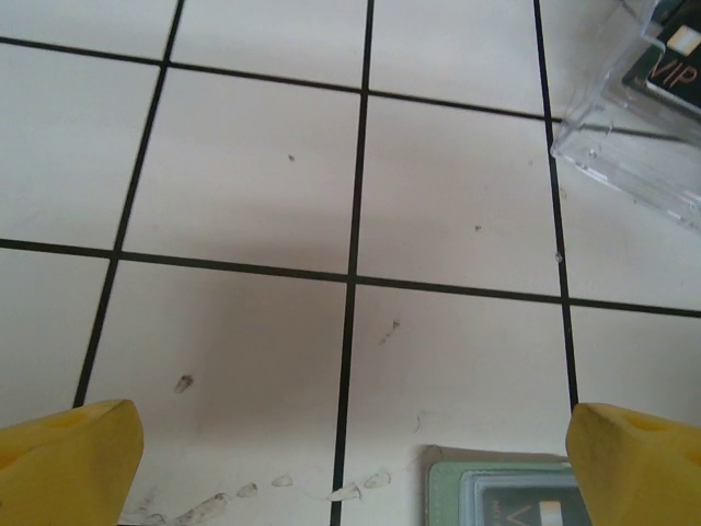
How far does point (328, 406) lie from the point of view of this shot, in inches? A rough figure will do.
Looks like 7 inches.
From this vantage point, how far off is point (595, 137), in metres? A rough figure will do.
I'd estimate 0.23 metres.
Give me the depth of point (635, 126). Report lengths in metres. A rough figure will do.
0.24 metres from the camera.
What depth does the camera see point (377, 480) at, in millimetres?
That's 166 millimetres.
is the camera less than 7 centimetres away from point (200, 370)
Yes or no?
No
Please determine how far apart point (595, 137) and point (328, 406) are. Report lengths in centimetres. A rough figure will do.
About 20 centimetres apart.
